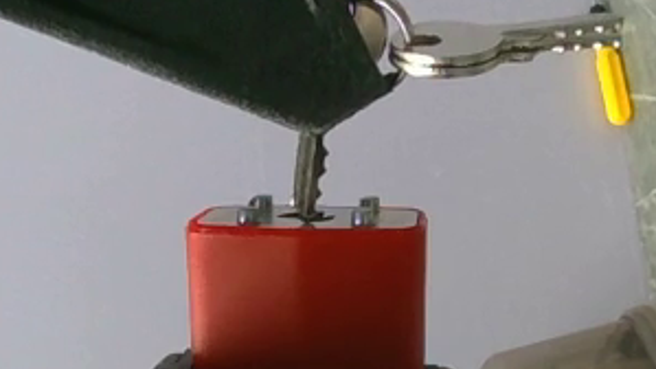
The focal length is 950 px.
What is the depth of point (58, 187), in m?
0.655
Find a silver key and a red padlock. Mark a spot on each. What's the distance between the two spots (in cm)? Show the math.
Silver key: pixel (455, 47), depth ≈ 12.7 cm
Red padlock: pixel (306, 288), depth ≈ 12.9 cm
Gap across the image ≈ 3.8 cm
Depth gap = 12.9 − 12.7 = 0.2 cm
Total distance = √(gap across the image² + depth gap²) = √(3.8² + 0.2²) = 3.8 cm
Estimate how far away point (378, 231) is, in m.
0.128
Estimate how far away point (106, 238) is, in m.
0.660
